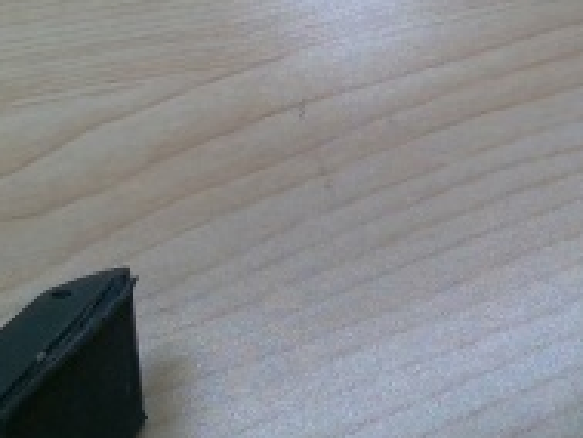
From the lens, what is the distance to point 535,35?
0.140 m

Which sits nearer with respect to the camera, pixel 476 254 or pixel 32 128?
pixel 476 254

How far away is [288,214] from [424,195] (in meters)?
0.025

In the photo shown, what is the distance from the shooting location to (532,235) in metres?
0.115

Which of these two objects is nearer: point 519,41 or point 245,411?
point 245,411

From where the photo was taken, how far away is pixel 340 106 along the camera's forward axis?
13.3 centimetres

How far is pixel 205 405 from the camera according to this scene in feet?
0.338

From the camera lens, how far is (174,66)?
141 millimetres

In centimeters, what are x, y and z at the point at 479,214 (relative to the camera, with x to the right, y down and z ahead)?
(3.4, -0.1, 11.8)

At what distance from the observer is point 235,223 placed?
0.394 feet

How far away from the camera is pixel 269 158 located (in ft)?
0.418

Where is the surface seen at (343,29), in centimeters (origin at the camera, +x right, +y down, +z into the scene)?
(1.1, -4.0, 14.4)

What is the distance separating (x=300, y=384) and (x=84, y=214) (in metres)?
0.050

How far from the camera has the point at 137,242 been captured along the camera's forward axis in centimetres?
11.9

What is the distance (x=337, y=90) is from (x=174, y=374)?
0.211 ft

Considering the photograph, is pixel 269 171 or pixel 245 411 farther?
pixel 269 171

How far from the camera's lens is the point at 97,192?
0.411ft

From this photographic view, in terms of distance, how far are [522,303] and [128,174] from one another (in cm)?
7.4

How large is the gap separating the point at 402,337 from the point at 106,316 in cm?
4.9

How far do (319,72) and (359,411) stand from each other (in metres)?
0.070

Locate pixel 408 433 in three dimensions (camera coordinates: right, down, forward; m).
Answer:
(0.018, 0.032, 0.098)
